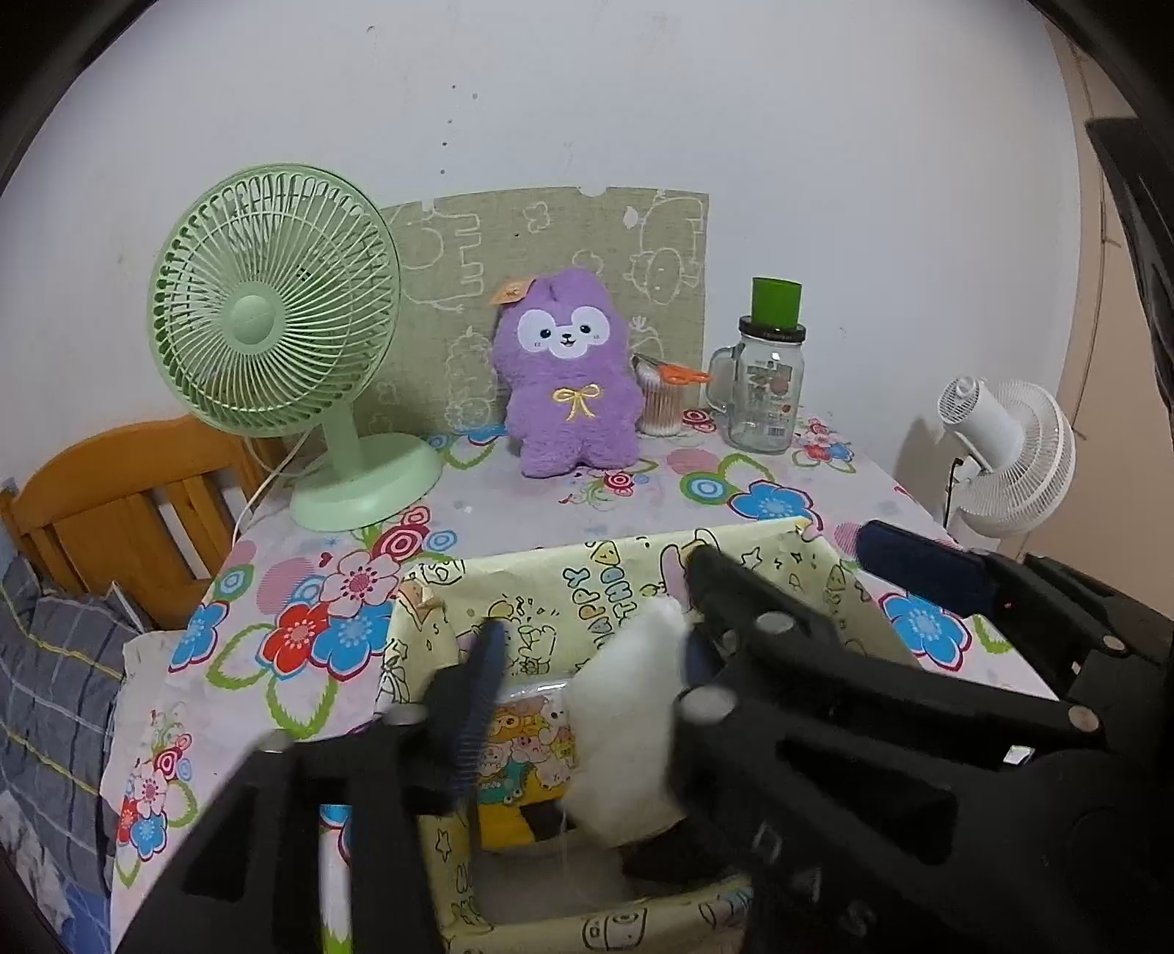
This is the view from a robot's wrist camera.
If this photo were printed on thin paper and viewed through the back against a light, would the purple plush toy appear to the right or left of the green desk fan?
left

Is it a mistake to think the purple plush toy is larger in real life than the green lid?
no

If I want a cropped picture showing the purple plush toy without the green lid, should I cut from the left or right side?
right

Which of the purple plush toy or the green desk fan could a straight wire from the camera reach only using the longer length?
the purple plush toy

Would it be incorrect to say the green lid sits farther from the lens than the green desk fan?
no

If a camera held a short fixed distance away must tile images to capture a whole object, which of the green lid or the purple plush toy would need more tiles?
the purple plush toy

